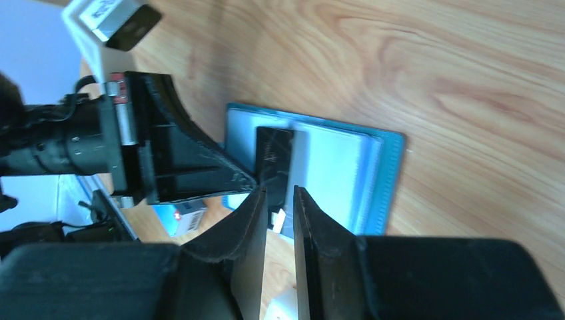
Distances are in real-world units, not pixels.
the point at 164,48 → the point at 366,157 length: 27.8cm
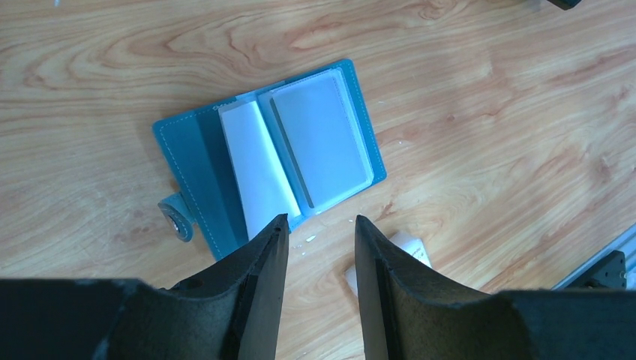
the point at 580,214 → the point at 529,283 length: 12.4cm
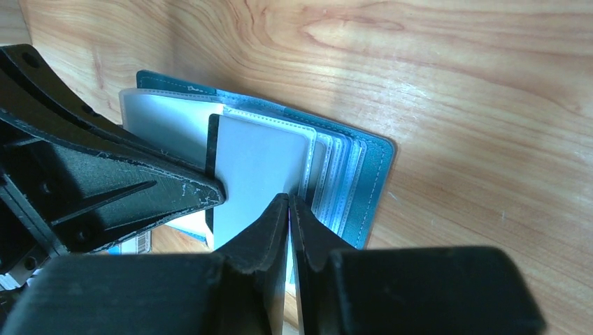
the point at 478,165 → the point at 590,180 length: 3.0cm
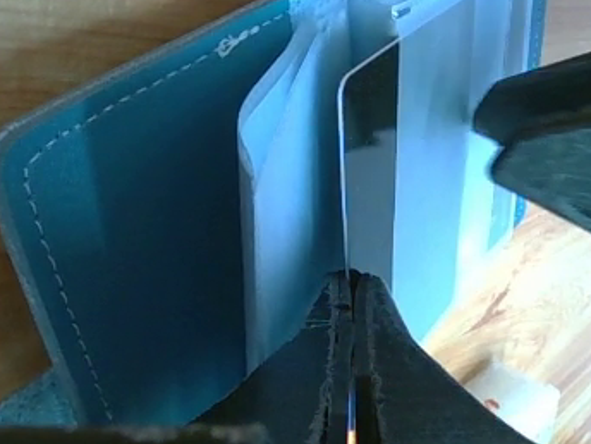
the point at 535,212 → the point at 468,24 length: 11.9cm
